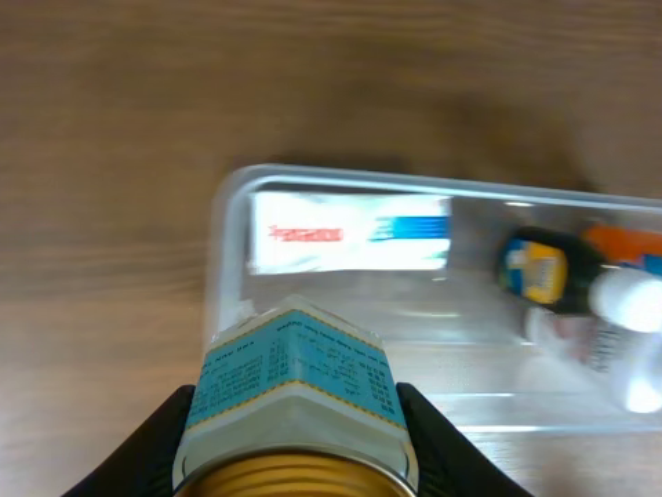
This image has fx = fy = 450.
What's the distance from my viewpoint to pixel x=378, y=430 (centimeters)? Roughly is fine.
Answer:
7 cm
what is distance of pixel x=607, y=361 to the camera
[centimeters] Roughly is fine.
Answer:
28 cm
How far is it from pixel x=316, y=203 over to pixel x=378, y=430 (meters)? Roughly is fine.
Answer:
0.21 m
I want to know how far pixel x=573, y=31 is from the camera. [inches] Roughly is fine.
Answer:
13 in
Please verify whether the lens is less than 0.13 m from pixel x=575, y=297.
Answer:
no
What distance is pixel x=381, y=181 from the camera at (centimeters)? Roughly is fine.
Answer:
31 cm
